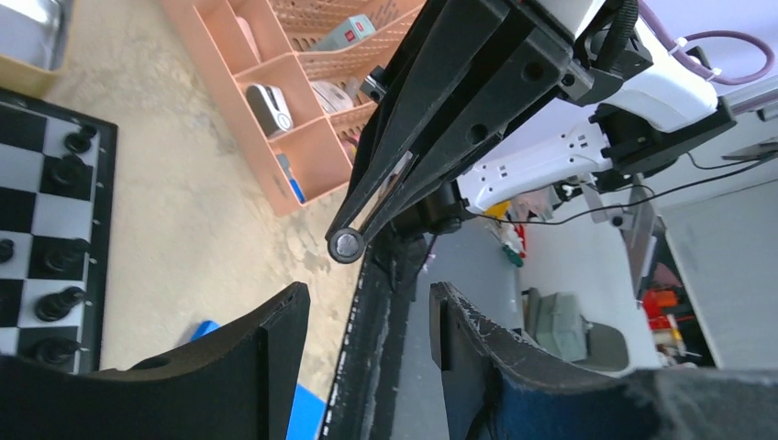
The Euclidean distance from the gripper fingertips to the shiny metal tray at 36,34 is 15.0 inches.
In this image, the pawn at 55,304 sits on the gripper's left.
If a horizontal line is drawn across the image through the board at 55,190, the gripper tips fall below it.
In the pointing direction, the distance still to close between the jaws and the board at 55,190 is 5.2 inches.
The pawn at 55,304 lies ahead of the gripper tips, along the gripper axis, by 2.2 inches.
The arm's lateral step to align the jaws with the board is 9.6 inches left.
